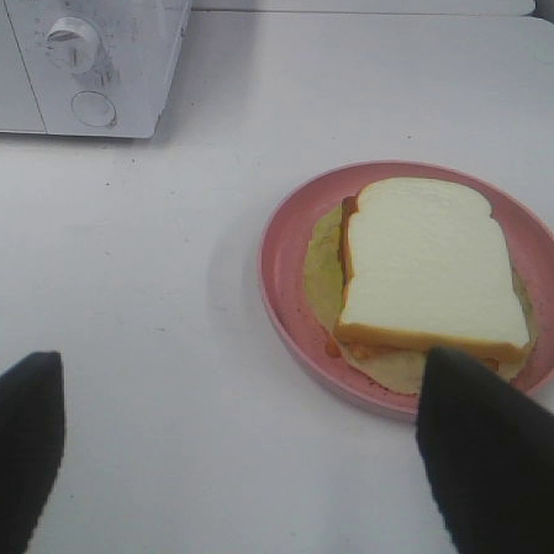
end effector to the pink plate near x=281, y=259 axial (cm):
30.7
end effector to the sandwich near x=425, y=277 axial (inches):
9.9
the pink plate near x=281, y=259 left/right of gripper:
right
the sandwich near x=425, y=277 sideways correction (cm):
right 12.1
